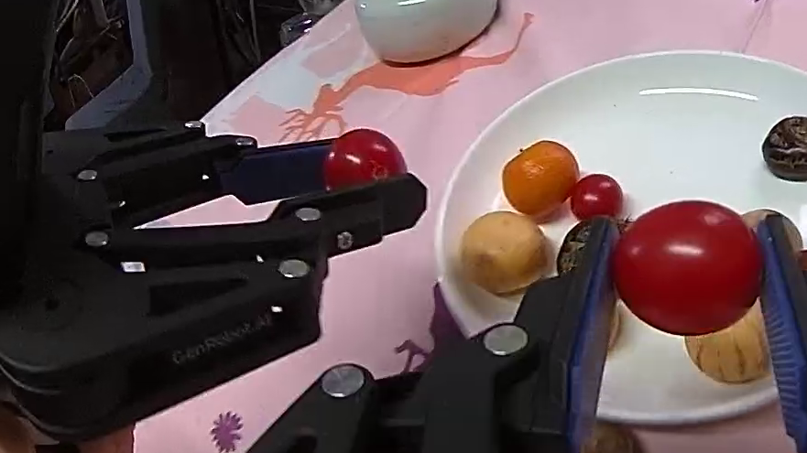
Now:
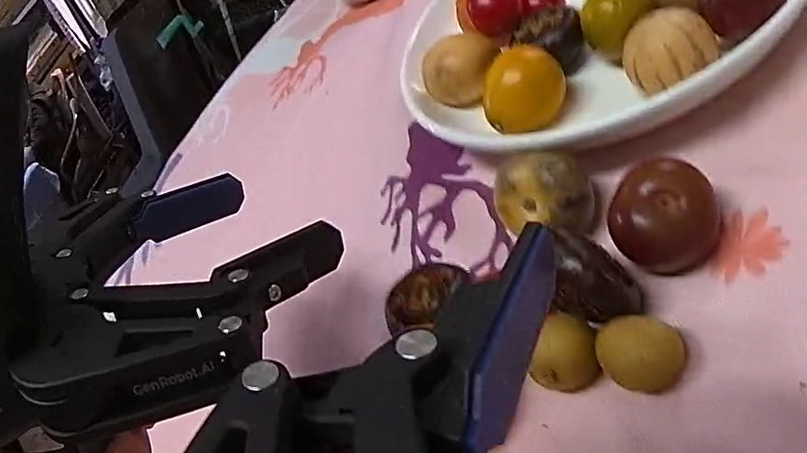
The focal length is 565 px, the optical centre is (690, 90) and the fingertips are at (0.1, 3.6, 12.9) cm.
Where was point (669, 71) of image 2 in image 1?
[733, 369]
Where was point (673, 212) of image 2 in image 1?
out of view
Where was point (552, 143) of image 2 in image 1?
[607, 419]
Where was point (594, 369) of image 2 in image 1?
out of view
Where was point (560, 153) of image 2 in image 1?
[612, 429]
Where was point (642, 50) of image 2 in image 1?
[711, 345]
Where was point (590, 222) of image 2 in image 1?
out of view
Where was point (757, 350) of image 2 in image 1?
out of view
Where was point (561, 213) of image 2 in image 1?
out of view
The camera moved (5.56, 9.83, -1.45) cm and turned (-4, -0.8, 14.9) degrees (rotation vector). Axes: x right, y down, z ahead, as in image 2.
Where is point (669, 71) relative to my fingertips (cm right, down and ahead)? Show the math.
Same point in image 1: (733, 369)
Lens distortion: too large to triangulate
Estimated depth ≈ 23.4 cm
Right of the camera = (x − centre x) × depth / focal length = (669 − 690) × 23.4 / 565 = -0.9 cm
Down from the camera = (y − centre y) × depth / focal length = (71 − 90) × 23.4 / 565 = -0.8 cm
From the fingertips = (right, down, depth) − fingertips = (-0.9, -0.8, 23.4) − (0.1, 3.6, 12.9) = (-1.0, -4.4, 10.5) cm
Between the fingers? no
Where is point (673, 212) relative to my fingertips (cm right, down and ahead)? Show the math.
Same point in image 1: out of view, so can't triangulate
Estimated depth ≈ 18.5 cm
Right of the camera = (x − centre x) × depth / focal length = (673 − 690) × 18.5 / 565 = -0.6 cm
Down from the camera = (y − centre y) × depth / focal length = (212 − 90) × 18.5 / 565 = 4.0 cm
From the fingertips = (right, down, depth) − fingertips = (-0.6, 4.0, 18.5) − (0.1, 3.6, 12.9) = (-0.7, 0.4, 5.6) cm
Between the fingers? no
